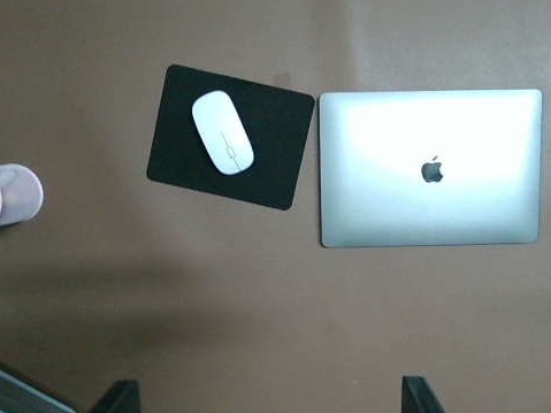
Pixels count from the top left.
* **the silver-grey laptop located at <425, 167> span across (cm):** 21
